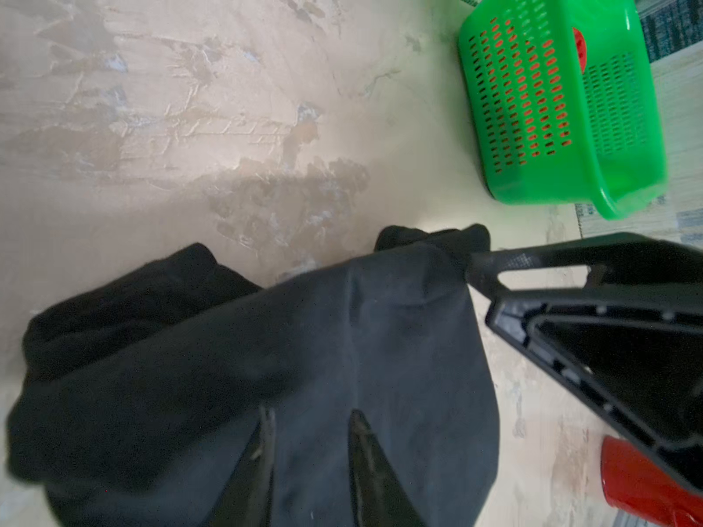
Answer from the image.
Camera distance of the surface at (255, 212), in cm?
17.8
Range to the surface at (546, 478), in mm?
383
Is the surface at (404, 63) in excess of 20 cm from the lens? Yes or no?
Yes.
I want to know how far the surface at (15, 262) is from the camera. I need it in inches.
4.2
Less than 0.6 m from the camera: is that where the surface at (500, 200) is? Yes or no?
Yes.
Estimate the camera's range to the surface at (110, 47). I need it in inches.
5.3
